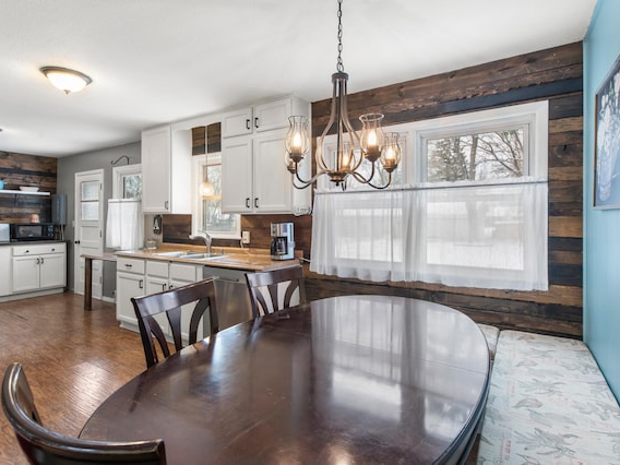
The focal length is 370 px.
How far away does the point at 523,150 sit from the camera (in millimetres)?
2497

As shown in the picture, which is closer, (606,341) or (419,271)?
(606,341)

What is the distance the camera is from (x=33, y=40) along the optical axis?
2.27 meters

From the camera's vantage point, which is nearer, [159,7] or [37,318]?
[159,7]

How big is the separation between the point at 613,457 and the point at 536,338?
3.90 ft

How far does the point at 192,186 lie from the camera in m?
4.37

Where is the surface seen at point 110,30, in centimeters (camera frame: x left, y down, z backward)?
(120, -122, -216)

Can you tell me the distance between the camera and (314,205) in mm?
3297

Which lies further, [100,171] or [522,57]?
[100,171]

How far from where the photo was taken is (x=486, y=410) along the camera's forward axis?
1.50 m

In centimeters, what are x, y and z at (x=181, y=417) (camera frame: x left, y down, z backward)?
(31, 45, -87)

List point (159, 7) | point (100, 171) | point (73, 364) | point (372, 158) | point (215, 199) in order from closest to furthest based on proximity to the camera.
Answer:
1. point (372, 158)
2. point (159, 7)
3. point (73, 364)
4. point (215, 199)
5. point (100, 171)

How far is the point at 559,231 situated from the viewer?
235cm

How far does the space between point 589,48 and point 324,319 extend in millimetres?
2221

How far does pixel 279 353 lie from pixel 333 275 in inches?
76.0

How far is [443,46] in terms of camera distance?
2390 mm

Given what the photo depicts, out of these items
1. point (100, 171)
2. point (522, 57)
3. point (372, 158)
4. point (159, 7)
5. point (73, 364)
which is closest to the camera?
point (372, 158)

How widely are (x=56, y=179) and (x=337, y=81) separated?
21.5 ft

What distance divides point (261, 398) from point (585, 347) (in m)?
2.11

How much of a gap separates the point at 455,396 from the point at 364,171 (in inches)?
94.0

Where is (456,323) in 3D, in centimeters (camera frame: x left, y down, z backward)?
(-70, 43, -176)

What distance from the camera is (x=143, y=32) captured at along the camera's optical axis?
2.19 metres

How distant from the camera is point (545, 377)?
1.75 meters
